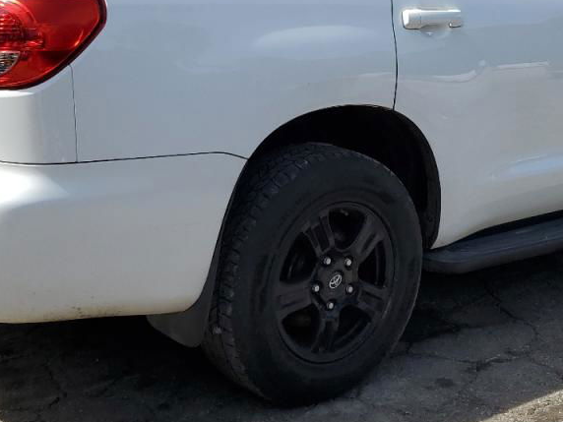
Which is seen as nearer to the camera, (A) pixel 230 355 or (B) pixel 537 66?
(A) pixel 230 355

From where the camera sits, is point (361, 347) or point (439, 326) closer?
point (361, 347)

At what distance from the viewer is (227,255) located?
2.91 meters

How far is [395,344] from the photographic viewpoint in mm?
3536

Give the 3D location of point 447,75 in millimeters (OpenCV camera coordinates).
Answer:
(528, -432, 3252)

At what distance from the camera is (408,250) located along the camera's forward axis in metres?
3.31

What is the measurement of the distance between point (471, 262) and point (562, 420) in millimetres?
605

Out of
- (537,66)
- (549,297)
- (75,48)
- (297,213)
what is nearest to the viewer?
(75,48)

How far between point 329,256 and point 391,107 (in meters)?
0.49

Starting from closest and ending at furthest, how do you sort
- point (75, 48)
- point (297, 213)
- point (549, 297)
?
point (75, 48), point (297, 213), point (549, 297)

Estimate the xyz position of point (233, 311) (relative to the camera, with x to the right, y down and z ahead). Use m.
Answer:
(-0.13, 0.28, 2.92)

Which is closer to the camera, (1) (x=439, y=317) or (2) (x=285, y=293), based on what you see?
(2) (x=285, y=293)

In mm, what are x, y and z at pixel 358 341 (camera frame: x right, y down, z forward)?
(243, 409, 3276)

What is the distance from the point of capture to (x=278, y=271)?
2.99m

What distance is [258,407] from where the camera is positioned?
3227mm

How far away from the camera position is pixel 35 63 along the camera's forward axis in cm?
250

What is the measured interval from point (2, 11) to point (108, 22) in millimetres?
256

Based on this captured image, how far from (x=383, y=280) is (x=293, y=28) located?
0.90 m

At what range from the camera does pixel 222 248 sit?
2922 millimetres

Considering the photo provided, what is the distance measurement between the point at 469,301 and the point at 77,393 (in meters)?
1.65

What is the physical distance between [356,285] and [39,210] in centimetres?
112

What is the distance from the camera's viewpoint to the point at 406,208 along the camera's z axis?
3.25 meters

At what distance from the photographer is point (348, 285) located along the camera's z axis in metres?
3.22
